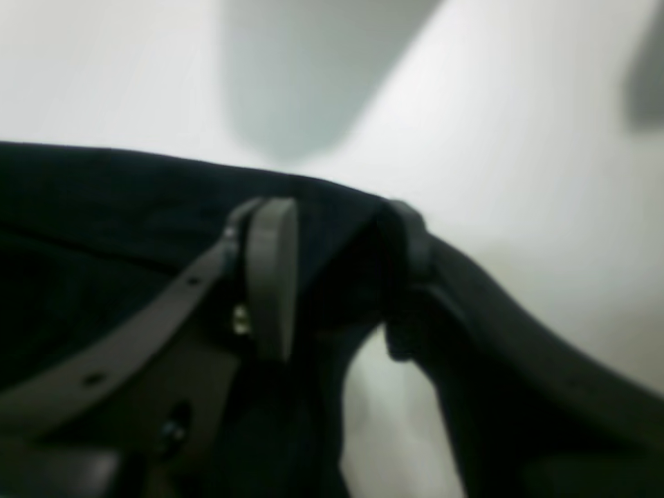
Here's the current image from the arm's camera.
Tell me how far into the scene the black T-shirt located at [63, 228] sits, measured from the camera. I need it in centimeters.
12.4
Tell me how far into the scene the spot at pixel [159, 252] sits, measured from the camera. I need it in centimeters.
12.3
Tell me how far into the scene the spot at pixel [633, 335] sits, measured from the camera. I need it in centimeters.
16.1
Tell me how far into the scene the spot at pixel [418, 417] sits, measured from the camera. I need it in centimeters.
16.5
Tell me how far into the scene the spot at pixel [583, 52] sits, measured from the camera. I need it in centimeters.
16.4
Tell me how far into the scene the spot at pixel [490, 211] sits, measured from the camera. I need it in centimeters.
16.5
